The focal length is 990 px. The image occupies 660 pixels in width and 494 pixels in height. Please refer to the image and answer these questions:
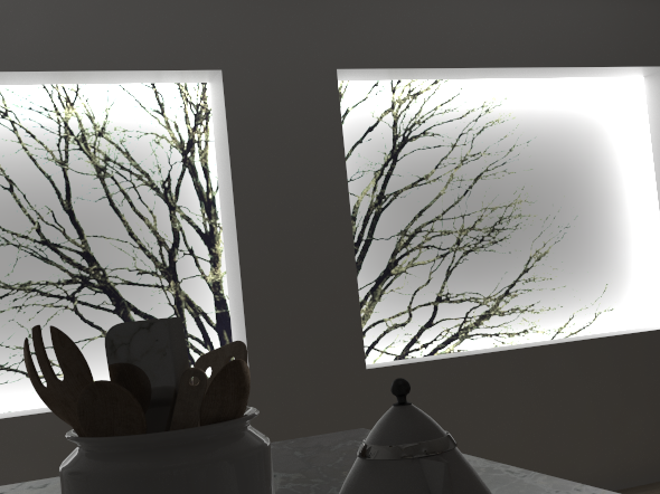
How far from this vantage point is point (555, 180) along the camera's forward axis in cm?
495

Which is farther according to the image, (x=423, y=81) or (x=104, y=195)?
(x=423, y=81)

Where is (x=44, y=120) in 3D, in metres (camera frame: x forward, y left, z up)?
(4.14, 1.18, 0.52)

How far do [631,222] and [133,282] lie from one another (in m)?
2.56

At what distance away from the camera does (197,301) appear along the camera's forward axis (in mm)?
4297

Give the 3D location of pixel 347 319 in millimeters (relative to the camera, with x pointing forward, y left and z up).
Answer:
(4087, -73, -296)

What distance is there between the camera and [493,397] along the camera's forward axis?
4288mm

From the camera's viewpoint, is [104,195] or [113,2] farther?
[104,195]

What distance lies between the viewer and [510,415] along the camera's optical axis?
4309 mm

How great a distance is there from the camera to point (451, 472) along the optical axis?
68 cm

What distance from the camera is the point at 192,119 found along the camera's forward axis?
435cm

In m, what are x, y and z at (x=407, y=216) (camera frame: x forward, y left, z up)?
(4.66, -0.37, 0.15)

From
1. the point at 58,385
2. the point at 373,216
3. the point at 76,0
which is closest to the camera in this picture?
the point at 58,385

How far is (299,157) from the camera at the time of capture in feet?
13.3

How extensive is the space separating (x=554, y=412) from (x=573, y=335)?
2.14 ft

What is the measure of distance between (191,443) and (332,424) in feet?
10.8

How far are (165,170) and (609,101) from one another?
2350mm

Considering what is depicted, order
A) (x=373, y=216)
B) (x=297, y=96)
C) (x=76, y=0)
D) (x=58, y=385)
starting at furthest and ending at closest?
(x=373, y=216) → (x=297, y=96) → (x=76, y=0) → (x=58, y=385)

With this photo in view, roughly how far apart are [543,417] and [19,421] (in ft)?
7.16

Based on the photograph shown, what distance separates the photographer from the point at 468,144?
15.7 ft

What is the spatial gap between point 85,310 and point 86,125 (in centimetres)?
77

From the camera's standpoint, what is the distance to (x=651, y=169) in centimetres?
516
